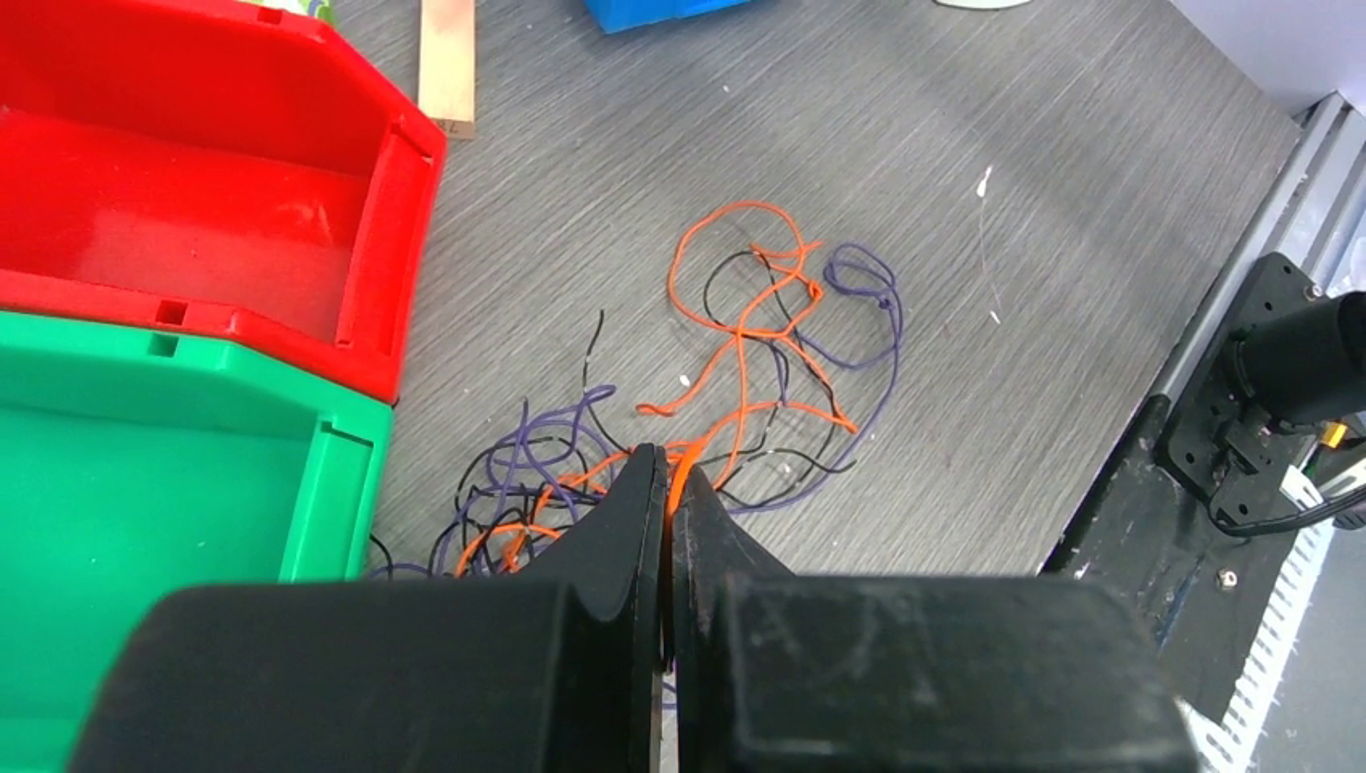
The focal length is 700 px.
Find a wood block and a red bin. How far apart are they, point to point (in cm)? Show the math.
Wood block: pixel (448, 95), depth ≈ 31.8 cm
Red bin: pixel (219, 157), depth ≈ 29.3 cm
Gap across the image ≈ 9.6 cm
Depth gap = 31.8 - 29.3 = 2.5 cm
Total distance = √(gap across the image² + depth gap²) = √(9.6² + 2.5²) = 9.9 cm
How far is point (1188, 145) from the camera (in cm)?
48.3
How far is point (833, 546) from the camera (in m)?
0.32
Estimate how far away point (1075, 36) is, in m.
0.48
